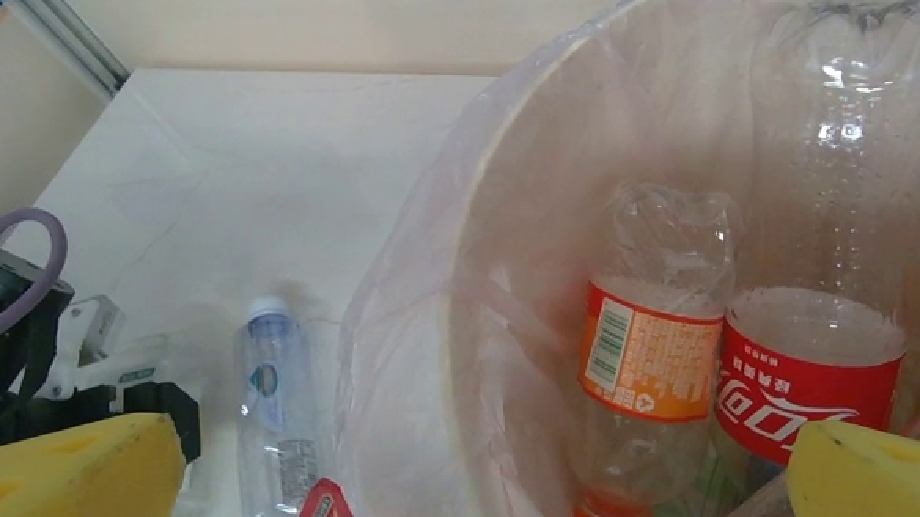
Excluding the object nearer the left edge of the view, which one remains, the orange-labelled bottle near 651,352 or the red cola bottle near 809,392?

the red cola bottle

If this photo were rotated 90 degrees clockwise, would the red cola bottle near 809,392 end up nearer the top or bottom?

bottom

Seen from the wrist camera, if the arm fetches the orange-labelled bottle near 651,352 and brings it back to the gripper's starting point, is the trip back a move to the left?

yes

